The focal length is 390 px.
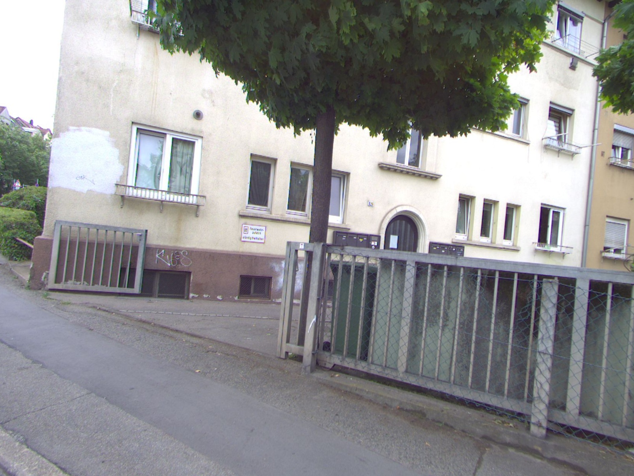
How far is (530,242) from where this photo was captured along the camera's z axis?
11016 millimetres

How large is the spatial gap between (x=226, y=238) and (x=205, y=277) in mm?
823

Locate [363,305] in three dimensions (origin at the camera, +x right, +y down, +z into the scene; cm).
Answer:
(47, 65, 388)

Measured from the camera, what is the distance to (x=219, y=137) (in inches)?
310

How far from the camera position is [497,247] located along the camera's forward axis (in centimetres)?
1050

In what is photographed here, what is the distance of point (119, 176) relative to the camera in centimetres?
725

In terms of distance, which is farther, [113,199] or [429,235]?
[429,235]

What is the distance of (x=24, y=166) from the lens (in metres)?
60.8

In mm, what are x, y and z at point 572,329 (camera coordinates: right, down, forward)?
(1927, 664, 2806)

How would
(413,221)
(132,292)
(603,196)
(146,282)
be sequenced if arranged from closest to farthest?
1. (132,292)
2. (146,282)
3. (413,221)
4. (603,196)

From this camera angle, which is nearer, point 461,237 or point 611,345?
point 611,345

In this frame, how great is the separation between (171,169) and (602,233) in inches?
505

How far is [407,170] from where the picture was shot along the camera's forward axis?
927 cm

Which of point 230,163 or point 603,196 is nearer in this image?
point 230,163

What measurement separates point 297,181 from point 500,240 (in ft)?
19.3

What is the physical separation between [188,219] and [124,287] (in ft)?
5.31

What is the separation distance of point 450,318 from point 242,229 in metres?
5.49

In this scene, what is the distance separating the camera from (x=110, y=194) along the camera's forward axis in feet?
23.6

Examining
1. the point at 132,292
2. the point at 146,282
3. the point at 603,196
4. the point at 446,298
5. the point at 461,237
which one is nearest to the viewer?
the point at 446,298

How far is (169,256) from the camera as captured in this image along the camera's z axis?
7.47 metres

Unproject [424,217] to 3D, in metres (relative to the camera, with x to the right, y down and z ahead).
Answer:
(2.66, -0.47, 9.55)

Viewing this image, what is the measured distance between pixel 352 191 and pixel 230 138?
284cm

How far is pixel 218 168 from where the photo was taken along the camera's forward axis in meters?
7.88
